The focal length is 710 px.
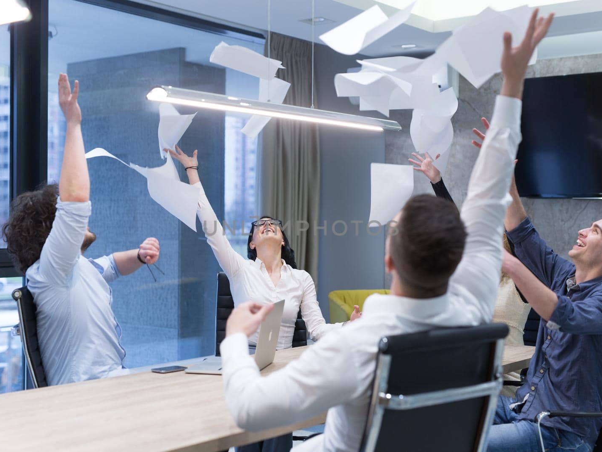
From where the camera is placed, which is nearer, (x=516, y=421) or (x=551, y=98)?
(x=516, y=421)

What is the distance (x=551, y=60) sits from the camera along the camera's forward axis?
18.0 feet

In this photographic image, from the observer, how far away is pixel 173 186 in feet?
9.60

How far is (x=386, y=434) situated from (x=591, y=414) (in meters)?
1.14

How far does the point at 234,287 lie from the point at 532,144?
111 inches

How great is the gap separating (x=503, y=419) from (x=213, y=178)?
3.11 m

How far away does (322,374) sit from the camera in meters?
1.43

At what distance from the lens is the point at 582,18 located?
181 inches

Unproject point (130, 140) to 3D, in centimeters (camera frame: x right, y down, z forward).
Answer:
(-114, -58, 478)

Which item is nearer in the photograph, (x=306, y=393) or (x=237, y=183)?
(x=306, y=393)

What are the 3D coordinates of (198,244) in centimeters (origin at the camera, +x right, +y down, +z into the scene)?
(-75, 14, 522)

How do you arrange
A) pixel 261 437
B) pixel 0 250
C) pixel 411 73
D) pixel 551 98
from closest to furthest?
pixel 261 437 < pixel 411 73 < pixel 0 250 < pixel 551 98

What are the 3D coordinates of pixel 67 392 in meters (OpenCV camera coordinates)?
(-0.77, 0.55, 2.34)

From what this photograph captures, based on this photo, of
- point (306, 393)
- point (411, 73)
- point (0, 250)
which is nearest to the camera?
point (306, 393)

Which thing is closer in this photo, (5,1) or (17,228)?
(5,1)

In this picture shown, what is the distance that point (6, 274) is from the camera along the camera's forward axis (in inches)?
157

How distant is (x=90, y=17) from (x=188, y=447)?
3397mm

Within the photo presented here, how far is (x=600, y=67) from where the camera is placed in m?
5.27

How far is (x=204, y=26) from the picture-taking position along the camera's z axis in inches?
203

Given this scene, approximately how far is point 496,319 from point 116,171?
2589mm

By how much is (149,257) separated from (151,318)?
192 cm

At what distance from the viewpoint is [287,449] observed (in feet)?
10.8

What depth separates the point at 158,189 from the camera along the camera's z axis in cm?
295
